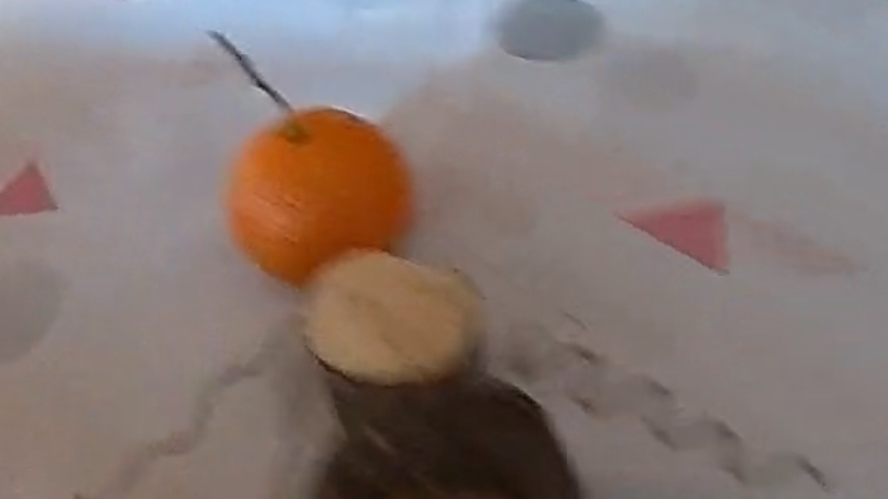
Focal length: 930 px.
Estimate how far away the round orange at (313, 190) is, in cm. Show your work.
True size ~ 4.0 cm
Edge pixels: (230, 225), (401, 154)
Size in the image = sqrt((401 - 230)**2 + (225 - 154)**2) = 185 px
Distance = focal length * true size / size in the image = 930 * 4.0 / 185 = 20.1 cm
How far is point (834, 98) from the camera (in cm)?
23.2
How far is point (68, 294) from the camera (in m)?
0.21
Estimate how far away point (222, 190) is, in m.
0.23
